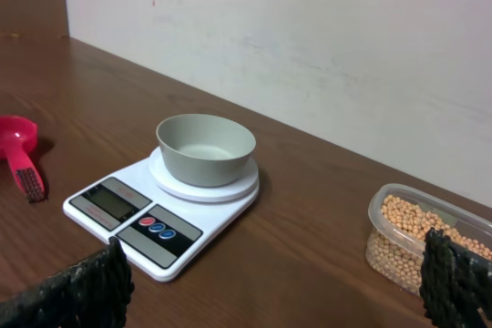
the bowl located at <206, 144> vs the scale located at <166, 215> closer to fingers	The scale.
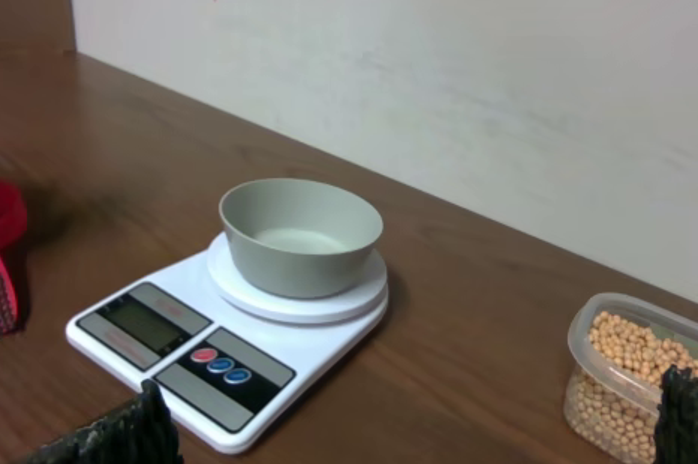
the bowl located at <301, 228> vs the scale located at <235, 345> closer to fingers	The scale.
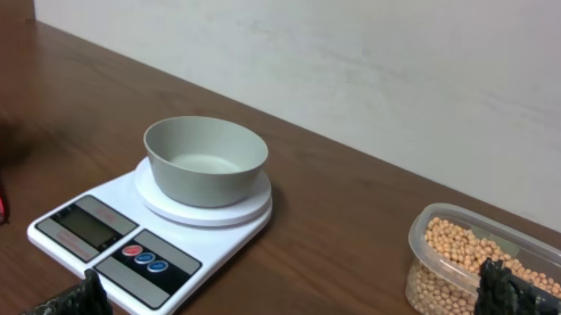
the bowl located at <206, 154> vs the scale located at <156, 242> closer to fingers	The scale.
